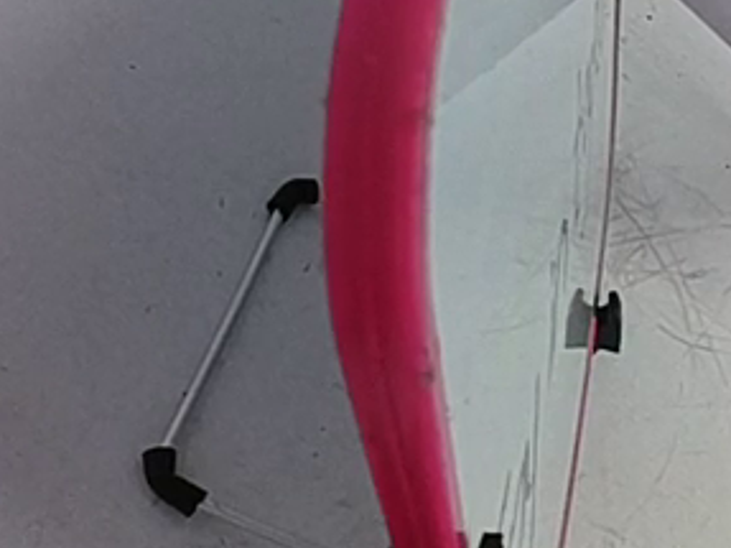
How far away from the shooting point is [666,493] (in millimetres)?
384

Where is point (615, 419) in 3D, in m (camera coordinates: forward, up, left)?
(0.395, -0.070, -0.116)

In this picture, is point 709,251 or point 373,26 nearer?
point 373,26

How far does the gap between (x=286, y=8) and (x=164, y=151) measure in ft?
0.413

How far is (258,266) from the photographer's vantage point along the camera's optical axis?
0.347 meters

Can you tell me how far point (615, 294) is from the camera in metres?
0.438

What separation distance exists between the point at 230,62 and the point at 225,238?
0.099m

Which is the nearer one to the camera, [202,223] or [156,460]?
[156,460]

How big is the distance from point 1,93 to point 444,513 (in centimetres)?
31.4

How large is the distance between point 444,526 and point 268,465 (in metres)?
0.240

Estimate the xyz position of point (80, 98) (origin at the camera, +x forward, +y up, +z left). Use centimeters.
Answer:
(34.8, 7.1, 12.2)

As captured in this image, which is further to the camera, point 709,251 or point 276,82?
point 709,251

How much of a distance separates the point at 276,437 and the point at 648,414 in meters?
0.193

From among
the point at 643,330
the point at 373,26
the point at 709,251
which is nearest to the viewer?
the point at 373,26

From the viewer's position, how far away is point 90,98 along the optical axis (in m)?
0.352

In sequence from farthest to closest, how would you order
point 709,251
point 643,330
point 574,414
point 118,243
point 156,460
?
point 709,251, point 643,330, point 574,414, point 118,243, point 156,460

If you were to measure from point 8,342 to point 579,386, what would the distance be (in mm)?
250

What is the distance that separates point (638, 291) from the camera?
450 millimetres

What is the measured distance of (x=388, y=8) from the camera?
0.055 meters

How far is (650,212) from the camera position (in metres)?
0.494

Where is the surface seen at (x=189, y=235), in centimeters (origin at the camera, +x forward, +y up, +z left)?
(34.1, 1.4, 7.0)

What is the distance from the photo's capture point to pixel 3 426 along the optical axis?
0.270 meters

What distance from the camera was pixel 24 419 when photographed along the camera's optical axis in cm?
27.5
